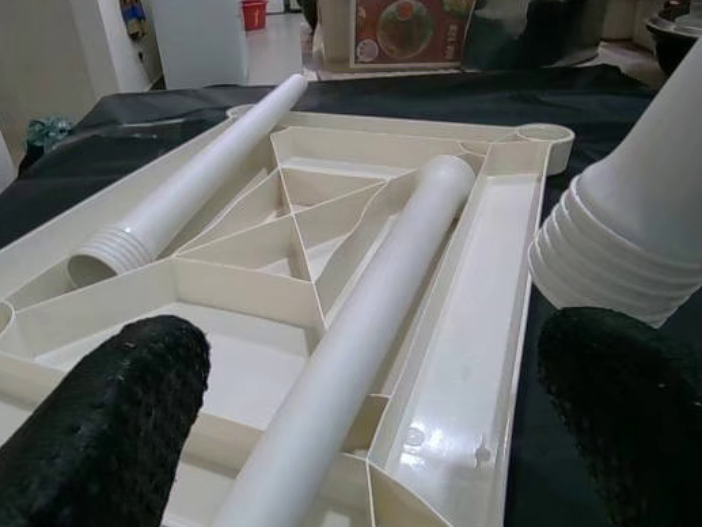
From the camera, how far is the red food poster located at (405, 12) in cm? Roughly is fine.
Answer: 93 cm
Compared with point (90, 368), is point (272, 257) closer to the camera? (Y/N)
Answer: N
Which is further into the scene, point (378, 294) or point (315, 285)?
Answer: point (315, 285)
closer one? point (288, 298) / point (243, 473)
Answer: point (243, 473)
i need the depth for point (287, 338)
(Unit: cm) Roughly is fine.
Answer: 31 cm
